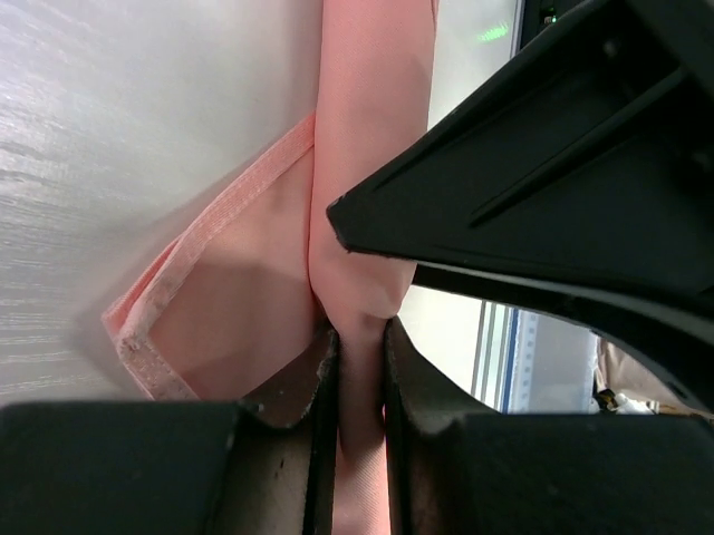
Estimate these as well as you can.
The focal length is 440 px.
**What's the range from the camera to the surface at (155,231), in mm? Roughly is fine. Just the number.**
98

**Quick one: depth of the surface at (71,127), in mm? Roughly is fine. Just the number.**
83

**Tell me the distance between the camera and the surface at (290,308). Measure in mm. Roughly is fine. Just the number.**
134

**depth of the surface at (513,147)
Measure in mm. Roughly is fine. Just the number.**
96

